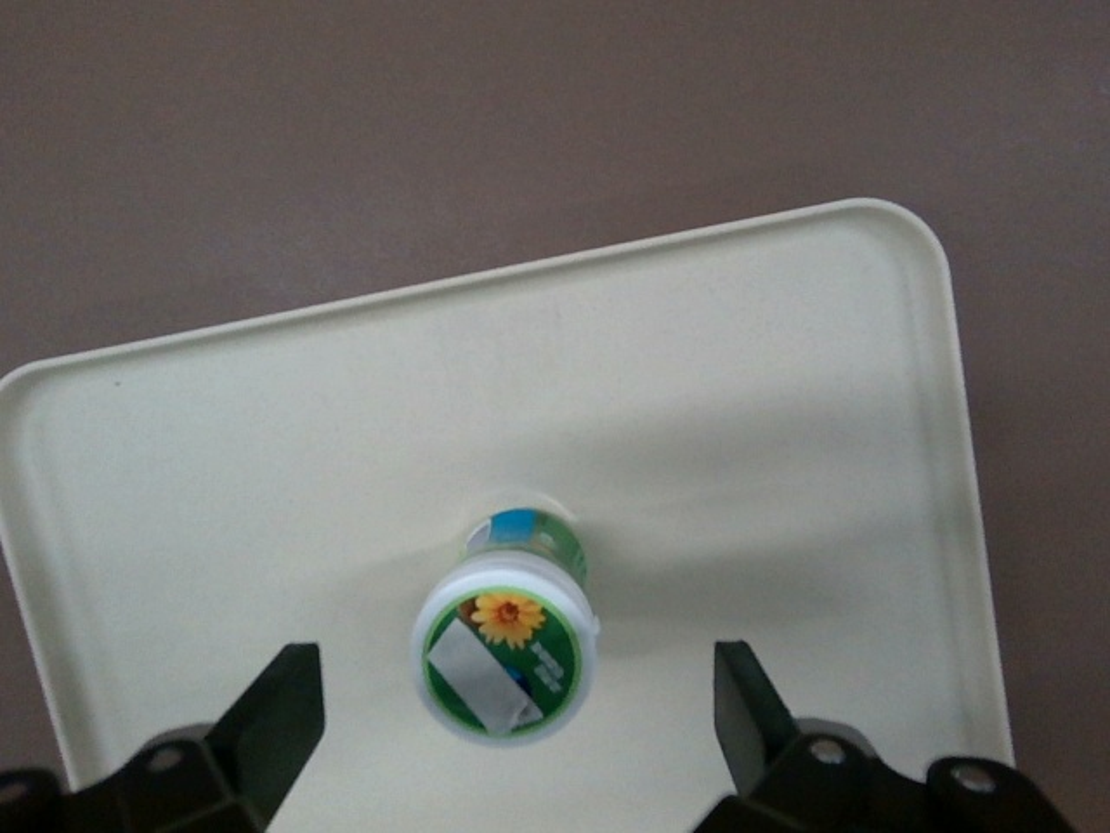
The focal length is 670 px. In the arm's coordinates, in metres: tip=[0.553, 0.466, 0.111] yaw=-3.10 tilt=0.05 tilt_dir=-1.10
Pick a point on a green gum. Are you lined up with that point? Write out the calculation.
Green gum: pixel (505, 651)
Where the gripper would land: (532, 593)
Gap right in the picture ≈ -0.008 m
Gap up in the picture ≈ -0.018 m
Picture right, in the arm's axes = (cos(yaw), sin(yaw)) = (cos(-3.10), sin(-3.10)) = (-0.999, -0.042)
Picture up, in the arm's axes = (-sin(yaw), cos(yaw)) = (0.042, -0.999)
Move = gap right × picture right + gap up × picture up = -0.008 × (-0.999, -0.042) + (-0.018) × (0.042, -0.999) = (0.007, 0.018) m
Goal = tip + move = (0.553, 0.466) + (0.007, 0.018) = (0.560, 0.484) m
Length of the move = √(0.007² + 0.018²) = 0.019 m
Lined up (within 0.02 m)? 0.019 < 0.02, so yes
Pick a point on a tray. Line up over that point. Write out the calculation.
Tray: pixel (779, 434)
Where the gripper would land: (532, 593)
Gap right in the picture ≈ 0.094 m
Gap up in the picture ≈ 0.036 m
Picture right, in the arm's axes = (cos(yaw), sin(yaw)) = (cos(-3.10), sin(-3.10)) = (-0.999, -0.042)
Picture up, in the arm's axes = (-sin(yaw), cos(yaw)) = (0.042, -0.999)
Move = gap right × picture right + gap up × picture up = 0.094 × (-0.999, -0.042) + 0.036 × (0.042, -0.999) = (-0.092, -0.040) m
Goal = tip + move = (0.553, 0.466) + (-0.092, -0.040) = (0.461, 0.426) m
Length of the move = √((-0.092)² + (-0.040)²) = 0.100 m
Lined up already (within 0.02 m)? 0.100 ≥ 0.02, so no
